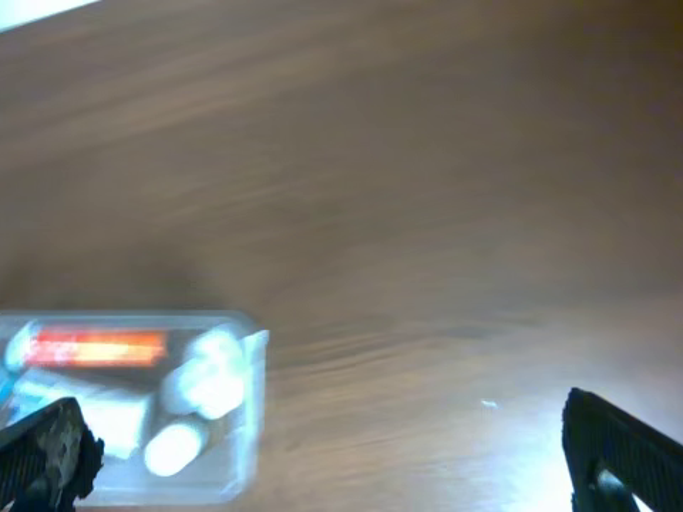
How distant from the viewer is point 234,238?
432 mm

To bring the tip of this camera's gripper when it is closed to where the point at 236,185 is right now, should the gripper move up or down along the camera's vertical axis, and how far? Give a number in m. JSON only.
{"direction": "up", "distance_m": 0.102}

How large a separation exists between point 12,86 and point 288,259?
0.340m

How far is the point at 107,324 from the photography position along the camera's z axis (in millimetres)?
429

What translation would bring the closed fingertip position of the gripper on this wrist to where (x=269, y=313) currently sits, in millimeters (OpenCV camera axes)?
(-60, 19, 333)

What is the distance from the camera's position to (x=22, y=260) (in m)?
0.436

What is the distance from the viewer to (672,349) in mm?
417

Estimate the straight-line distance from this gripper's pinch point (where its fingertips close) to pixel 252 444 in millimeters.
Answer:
364

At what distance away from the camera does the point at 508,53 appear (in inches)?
17.12

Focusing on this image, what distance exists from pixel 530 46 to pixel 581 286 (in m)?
0.223

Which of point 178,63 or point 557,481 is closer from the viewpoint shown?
point 557,481

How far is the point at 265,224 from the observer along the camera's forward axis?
43.2 cm

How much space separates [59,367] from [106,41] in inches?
12.94

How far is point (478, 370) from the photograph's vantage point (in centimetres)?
42.0

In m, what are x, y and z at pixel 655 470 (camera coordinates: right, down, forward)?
(0.047, 0.032, 0.072)

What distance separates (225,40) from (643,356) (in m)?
0.479

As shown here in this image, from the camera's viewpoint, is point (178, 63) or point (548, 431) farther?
point (178, 63)

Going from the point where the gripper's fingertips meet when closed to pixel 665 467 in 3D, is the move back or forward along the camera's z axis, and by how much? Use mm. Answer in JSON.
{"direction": "back", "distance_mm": 23}

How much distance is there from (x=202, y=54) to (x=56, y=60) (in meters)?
0.155

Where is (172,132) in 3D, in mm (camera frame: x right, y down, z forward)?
(-165, -121, 439)

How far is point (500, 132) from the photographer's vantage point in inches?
16.96

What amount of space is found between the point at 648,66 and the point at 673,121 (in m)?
0.055

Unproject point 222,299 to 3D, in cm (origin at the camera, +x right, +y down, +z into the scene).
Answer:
(-11.3, 4.1, 42.9)

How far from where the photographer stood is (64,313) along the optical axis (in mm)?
432
